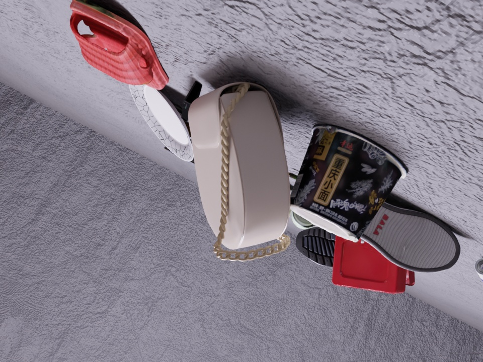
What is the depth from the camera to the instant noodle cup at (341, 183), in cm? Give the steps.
Edges: (311, 129), (406, 175)
Physical size across the view ~ 13.7 cm
Size in the image = sqrt((406 - 311)**2 + (175 - 129)**2) = 106 px
Focal length ~ 460 px
Depth = focal length * physical size / size in the image = 460 * 13.7 / 106 = 59.5 cm
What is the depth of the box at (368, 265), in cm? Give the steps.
Edges: (333, 260), (413, 272)
Physical size across the view ~ 17.3 cm
Size in the image = sqrt((413 - 333)**2 + (272 - 260)**2) = 81 px
Depth = focal length * physical size / size in the image = 460 * 17.3 / 81 = 98.2 cm
